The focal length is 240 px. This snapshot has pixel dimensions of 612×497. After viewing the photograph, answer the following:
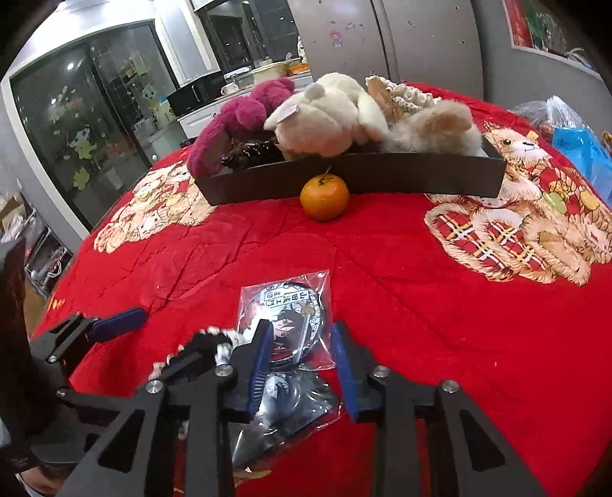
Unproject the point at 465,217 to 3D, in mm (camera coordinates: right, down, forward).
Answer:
(127, -36, 147)

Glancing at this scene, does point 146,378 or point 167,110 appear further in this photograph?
point 167,110

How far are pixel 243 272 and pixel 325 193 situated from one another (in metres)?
0.085

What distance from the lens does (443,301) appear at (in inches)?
4.51

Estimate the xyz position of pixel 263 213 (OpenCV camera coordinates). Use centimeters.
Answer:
(-3.5, -4.7, 21.5)

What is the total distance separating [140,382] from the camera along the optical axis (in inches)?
5.00

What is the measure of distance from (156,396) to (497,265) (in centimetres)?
19.1

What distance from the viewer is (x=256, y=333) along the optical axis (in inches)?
4.02

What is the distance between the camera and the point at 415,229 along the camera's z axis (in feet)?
0.504

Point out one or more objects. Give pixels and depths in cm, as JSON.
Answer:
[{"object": "round badge", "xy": [291, 302], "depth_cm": 13.7}, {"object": "dark tray", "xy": [383, 176], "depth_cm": 17.7}, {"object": "orange", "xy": [324, 197], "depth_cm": 17.1}]

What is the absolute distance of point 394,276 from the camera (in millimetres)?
135

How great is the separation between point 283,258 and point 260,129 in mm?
130

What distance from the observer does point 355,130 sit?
15.2 centimetres

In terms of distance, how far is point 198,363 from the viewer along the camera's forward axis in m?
0.114

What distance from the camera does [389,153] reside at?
0.159 metres

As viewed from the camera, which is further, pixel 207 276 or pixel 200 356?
pixel 207 276

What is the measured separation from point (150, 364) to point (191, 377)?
0.058 metres

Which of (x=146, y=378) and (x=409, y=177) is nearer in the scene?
(x=146, y=378)
